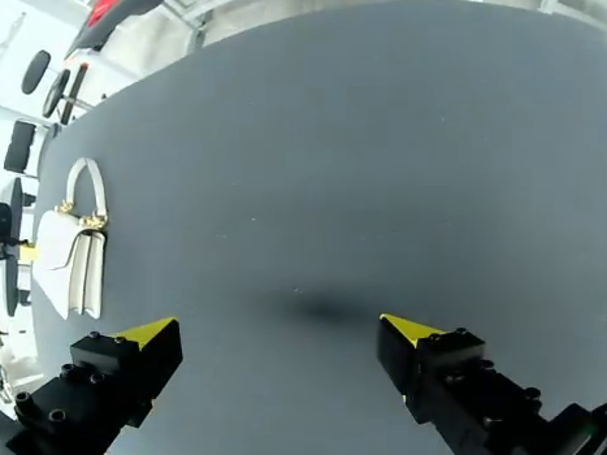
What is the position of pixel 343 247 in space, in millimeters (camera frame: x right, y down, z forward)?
(30, 15, 200)

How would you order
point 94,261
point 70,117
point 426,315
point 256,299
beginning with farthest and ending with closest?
point 70,117
point 94,261
point 256,299
point 426,315

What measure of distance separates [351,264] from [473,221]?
95 mm

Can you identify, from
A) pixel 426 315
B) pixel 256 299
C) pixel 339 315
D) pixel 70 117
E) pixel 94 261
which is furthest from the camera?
pixel 70 117

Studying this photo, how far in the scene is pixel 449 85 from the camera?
18.2 centimetres

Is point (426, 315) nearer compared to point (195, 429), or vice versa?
point (426, 315)

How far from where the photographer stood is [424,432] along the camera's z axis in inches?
6.15

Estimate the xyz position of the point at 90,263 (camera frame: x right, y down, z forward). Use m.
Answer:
(-0.287, 0.052, 0.290)

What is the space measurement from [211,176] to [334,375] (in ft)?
0.68

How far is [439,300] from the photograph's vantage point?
17.1 centimetres

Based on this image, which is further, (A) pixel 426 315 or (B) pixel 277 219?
(B) pixel 277 219

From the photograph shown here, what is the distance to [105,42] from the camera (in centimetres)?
211.6

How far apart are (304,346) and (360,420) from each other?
80mm

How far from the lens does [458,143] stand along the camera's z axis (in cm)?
17.7

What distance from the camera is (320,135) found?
0.22 meters

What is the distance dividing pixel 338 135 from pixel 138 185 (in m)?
0.25

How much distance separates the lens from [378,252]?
0.626ft

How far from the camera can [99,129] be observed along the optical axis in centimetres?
36.5

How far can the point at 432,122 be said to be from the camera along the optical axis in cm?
18.5

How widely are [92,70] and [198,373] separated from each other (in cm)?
353.1

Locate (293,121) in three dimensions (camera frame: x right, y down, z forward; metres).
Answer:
(-0.008, -0.092, 0.227)

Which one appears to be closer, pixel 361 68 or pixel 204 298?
pixel 361 68

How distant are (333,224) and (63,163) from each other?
60.9 centimetres
